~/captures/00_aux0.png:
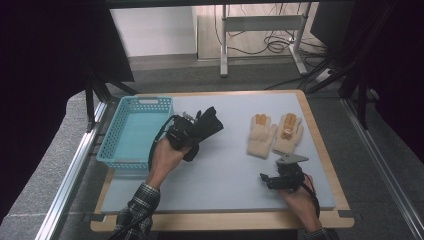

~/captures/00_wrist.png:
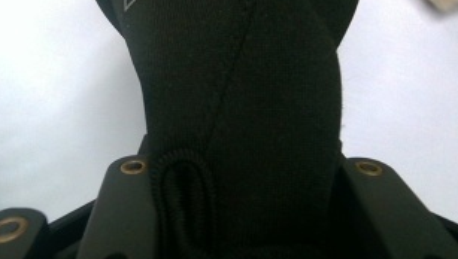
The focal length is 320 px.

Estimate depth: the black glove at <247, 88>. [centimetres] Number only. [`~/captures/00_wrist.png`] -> 7.0
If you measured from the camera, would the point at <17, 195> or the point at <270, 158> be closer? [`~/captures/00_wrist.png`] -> point at <270, 158>
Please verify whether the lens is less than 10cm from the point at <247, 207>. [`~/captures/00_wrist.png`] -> yep
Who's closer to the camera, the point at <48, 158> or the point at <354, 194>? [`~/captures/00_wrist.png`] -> point at <354, 194>
